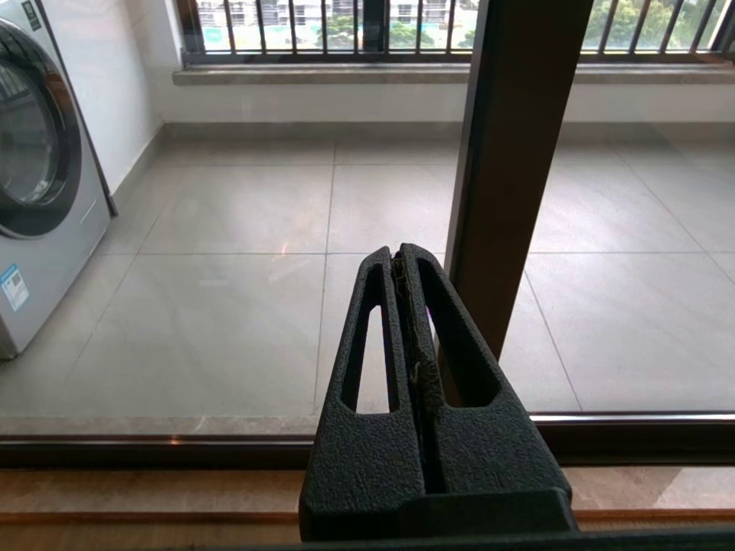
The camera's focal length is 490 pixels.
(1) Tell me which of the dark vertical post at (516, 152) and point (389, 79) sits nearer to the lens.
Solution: dark vertical post at (516, 152)
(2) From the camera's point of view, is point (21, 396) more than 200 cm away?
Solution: no
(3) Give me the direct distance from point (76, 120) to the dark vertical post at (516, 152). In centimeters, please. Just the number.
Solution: 124.2
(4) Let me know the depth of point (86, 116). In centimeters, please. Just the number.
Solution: 136.8
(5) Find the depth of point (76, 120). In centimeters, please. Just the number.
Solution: 127.7
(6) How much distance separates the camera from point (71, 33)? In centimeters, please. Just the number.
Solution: 130.4
